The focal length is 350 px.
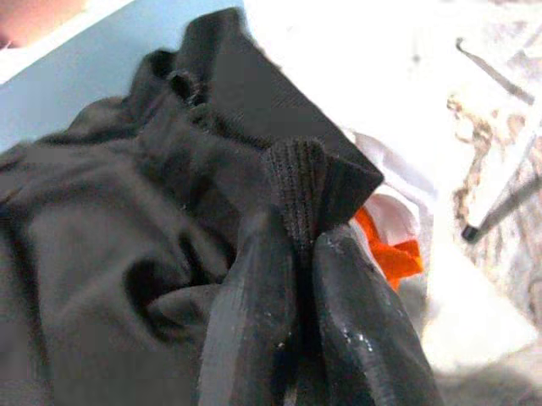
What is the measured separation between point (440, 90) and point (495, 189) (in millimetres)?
371

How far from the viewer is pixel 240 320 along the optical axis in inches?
2.25

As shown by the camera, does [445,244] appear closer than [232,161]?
No

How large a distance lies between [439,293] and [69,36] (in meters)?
0.78

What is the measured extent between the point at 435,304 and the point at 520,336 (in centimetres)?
15.7

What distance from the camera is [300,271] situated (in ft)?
0.25

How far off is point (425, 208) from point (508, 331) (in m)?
0.63

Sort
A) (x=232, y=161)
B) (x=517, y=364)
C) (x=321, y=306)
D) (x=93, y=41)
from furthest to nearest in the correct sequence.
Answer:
1. (x=517, y=364)
2. (x=93, y=41)
3. (x=232, y=161)
4. (x=321, y=306)

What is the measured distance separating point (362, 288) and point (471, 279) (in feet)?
2.66

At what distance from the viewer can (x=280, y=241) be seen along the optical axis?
0.07 meters

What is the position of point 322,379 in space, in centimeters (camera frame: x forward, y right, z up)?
(6.7, 0.9, -3.4)

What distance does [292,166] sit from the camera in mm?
76

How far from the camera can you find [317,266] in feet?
0.23

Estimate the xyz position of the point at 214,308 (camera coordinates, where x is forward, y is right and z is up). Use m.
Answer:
(0.064, -0.011, -0.019)

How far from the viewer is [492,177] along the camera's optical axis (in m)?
0.83

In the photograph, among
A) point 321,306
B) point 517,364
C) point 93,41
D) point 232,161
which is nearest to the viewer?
point 321,306

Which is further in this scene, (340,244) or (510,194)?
(510,194)

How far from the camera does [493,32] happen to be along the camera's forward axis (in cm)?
102.3

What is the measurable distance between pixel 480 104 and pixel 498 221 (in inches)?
13.43

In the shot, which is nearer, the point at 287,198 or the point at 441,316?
the point at 287,198

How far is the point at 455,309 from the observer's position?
2.393 ft

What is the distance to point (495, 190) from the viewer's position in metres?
0.75

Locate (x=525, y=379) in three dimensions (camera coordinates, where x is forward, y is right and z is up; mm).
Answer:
(656, 469, -329)
